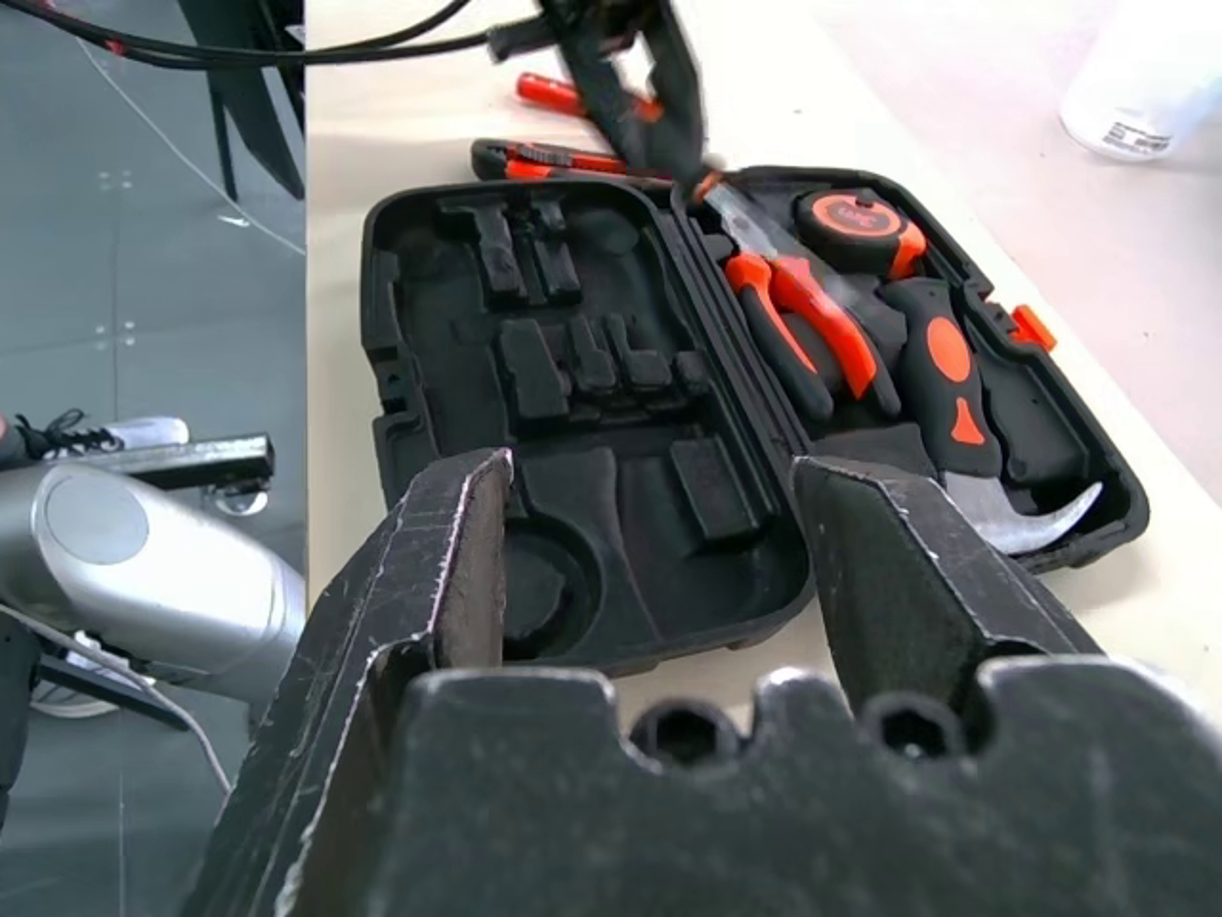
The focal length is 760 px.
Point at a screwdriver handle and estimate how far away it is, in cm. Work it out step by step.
Location: (940, 377)
Edge pixels: (903, 392), (977, 370)
Apparent size = √((977 − 903)² + (392 − 370)²) = 77 px
Physical size ≈ 3.4 cm
Depth = focal length × physical size ÷ apparent size = 760 × 3.4 ÷ 77 = 33.6 cm
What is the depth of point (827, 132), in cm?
50.0
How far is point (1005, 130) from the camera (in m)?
0.534
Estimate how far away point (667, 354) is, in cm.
32.8
